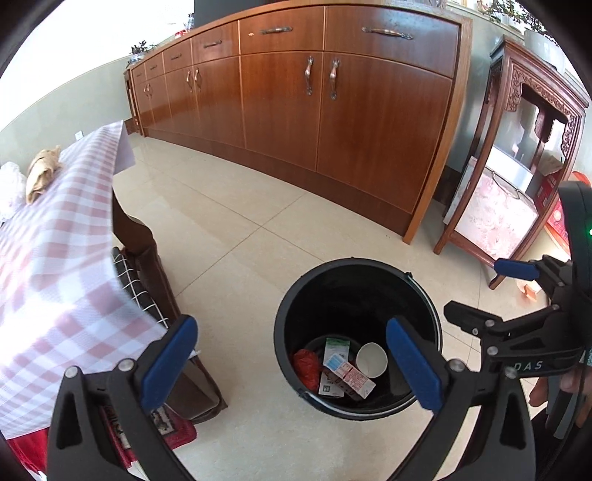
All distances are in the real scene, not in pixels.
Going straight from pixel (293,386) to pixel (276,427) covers 25.4 cm.
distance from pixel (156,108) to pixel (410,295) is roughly 190.5 cm
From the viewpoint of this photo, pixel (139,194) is 94.0 cm away.
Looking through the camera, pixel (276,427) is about 36.7 cm away.
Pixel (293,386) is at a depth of 22.6 cm.
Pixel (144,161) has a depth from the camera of 123.3 cm.
